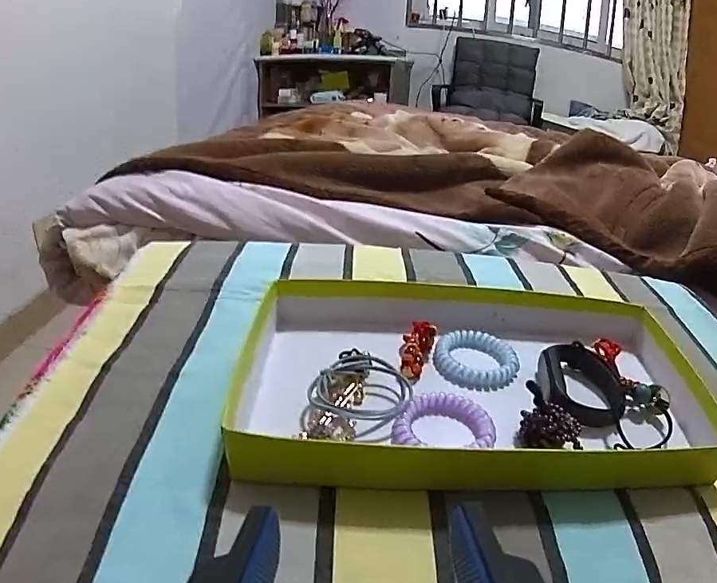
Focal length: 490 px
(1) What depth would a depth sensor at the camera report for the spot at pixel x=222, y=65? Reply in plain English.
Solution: The spot at pixel x=222, y=65 sits about 6.8 feet away.
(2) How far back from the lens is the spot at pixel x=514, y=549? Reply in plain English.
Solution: Estimated at 0.6 feet.
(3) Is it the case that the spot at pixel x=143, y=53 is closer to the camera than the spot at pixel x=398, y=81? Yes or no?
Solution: yes
